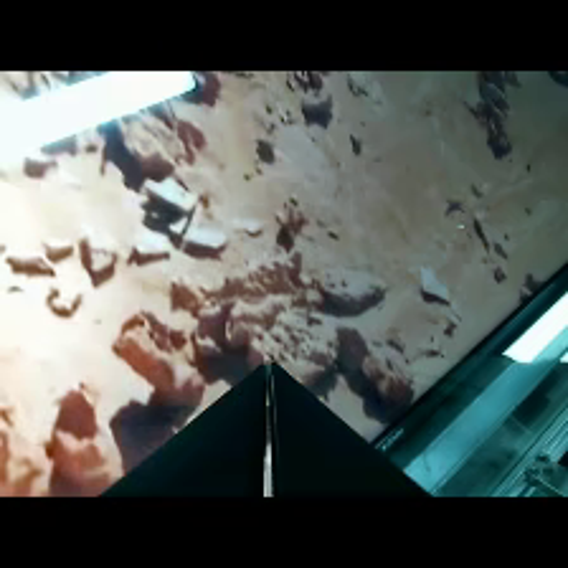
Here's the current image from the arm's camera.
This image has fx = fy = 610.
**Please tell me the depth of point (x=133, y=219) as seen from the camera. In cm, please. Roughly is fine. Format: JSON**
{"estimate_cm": 40}

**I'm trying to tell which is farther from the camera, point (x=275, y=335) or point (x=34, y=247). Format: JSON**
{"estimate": "point (x=275, y=335)"}

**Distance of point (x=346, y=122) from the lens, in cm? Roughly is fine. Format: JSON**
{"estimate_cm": 50}

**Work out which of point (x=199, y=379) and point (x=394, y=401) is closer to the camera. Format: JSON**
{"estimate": "point (x=199, y=379)"}

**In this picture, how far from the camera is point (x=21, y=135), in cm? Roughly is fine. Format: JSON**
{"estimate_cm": 36}

